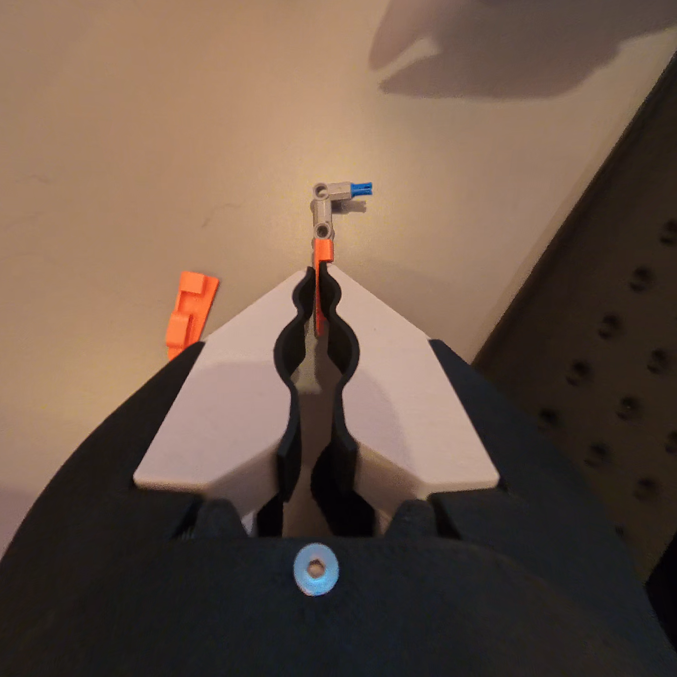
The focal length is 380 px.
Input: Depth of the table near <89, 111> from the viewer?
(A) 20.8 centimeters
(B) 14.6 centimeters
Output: B
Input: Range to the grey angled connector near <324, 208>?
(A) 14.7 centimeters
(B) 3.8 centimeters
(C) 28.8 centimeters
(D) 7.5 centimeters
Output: A
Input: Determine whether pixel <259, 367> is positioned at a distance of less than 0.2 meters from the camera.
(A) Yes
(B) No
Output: A
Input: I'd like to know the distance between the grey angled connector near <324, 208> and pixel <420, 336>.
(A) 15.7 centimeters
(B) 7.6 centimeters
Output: B
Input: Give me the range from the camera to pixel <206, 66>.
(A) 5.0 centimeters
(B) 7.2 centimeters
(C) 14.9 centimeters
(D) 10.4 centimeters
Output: C
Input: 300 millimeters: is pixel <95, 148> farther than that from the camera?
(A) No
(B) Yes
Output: A
